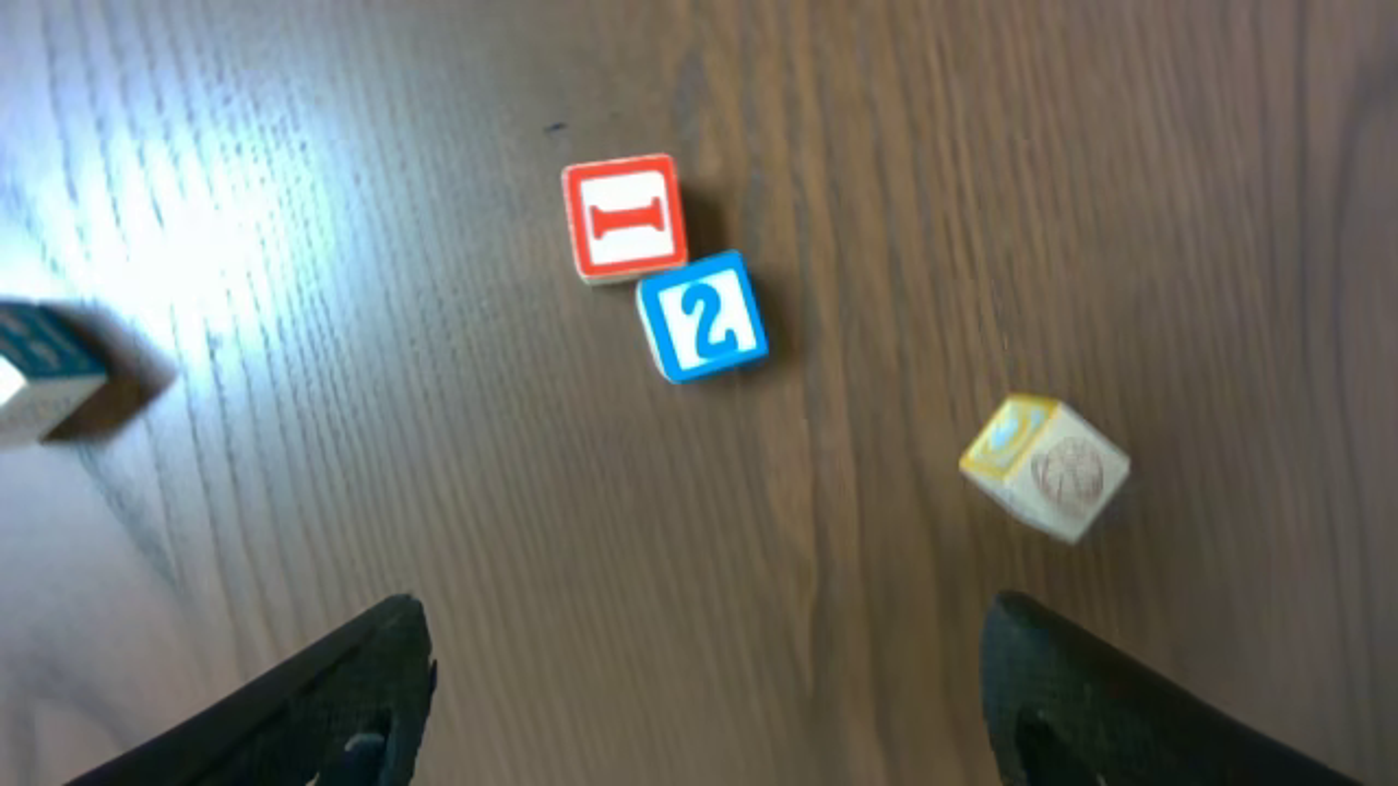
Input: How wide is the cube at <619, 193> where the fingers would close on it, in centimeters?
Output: approximately 2.9cm
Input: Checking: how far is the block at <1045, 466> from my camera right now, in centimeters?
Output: approximately 20.8cm
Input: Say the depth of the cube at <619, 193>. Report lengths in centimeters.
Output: approximately 18.9cm
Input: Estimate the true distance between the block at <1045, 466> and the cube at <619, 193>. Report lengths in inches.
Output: approximately 5.7in
